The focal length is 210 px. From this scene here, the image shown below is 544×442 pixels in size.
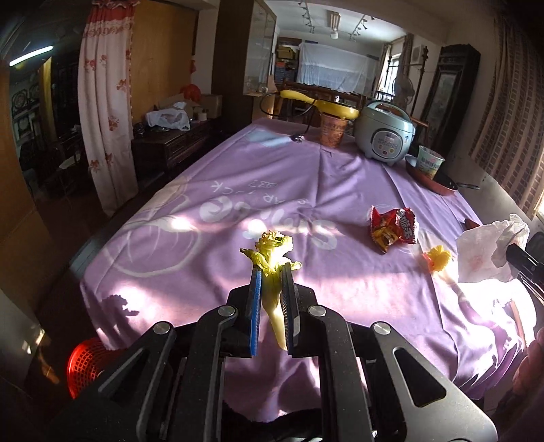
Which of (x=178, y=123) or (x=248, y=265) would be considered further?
(x=178, y=123)

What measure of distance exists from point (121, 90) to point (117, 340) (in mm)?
1823

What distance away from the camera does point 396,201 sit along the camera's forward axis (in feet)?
1.499

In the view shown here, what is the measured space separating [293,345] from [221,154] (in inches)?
20.22

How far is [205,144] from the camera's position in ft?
6.811

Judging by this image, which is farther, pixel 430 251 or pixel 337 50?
pixel 337 50

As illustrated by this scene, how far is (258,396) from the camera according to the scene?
146mm

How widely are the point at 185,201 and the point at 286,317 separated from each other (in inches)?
12.46

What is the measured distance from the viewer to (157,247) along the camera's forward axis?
261 millimetres

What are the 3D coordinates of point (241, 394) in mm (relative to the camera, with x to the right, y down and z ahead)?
(-30, 173, 148)

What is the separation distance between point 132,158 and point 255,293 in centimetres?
197.8

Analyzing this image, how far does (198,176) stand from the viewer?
0.412 metres

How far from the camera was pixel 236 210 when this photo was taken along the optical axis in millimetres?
347

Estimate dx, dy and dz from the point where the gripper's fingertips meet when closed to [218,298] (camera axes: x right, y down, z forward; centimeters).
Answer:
(-5.9, 5.4, 8.2)

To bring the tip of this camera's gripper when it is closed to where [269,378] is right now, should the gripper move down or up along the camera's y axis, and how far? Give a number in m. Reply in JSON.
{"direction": "down", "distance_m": 0.116}

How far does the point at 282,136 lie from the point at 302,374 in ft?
2.252

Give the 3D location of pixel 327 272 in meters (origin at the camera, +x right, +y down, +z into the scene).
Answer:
(0.076, 0.076, 0.274)

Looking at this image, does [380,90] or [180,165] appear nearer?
[180,165]

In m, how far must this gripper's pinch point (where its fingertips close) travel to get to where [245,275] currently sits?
0.133

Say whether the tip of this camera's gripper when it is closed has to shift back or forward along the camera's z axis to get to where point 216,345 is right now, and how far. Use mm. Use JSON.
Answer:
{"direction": "back", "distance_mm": 73}

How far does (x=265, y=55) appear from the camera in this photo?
2.475 meters

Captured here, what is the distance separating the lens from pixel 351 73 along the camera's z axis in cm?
384.5

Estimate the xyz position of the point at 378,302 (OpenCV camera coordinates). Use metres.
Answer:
(0.143, 0.116, 0.240)

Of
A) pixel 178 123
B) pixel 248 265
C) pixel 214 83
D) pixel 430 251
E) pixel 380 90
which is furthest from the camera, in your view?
pixel 380 90

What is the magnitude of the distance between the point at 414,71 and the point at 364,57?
249.0cm

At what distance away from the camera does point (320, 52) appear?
3704 mm

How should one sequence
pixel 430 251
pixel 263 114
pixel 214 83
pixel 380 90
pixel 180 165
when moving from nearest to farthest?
pixel 430 251
pixel 180 165
pixel 214 83
pixel 263 114
pixel 380 90
